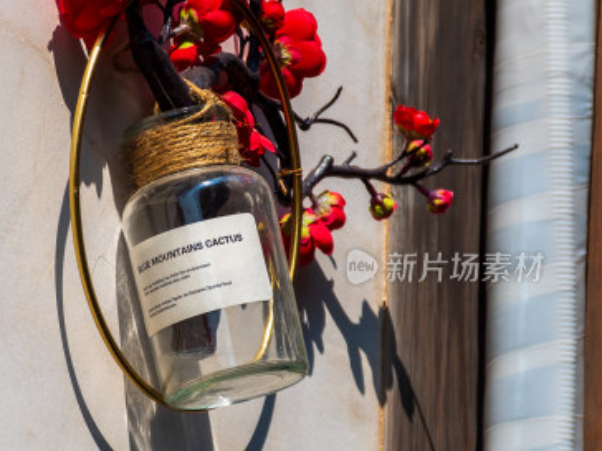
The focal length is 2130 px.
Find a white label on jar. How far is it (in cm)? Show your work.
Pixel: (199, 270)
Endpoints: (138, 291), (262, 248)
Span in the image = √((262 − 138)² + (291 − 248)²) = 131 px
Real span ≈ 5.5 cm
Distance from the camera = focal length × real span ÷ span in the image = 2130 × 5.5 ÷ 131 = 89.4 cm
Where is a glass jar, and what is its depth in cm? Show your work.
Pixel: (212, 283)
Endpoints: (172, 111), (238, 402)
Span in the image = √((238 − 172)² + (402 − 111)²) = 298 px
Real span ≈ 12.9 cm
Distance from the camera = focal length × real span ÷ span in the image = 2130 × 12.9 ÷ 298 = 92.2 cm
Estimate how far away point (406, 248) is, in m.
1.129
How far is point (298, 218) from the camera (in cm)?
101.7
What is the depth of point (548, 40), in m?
1.151
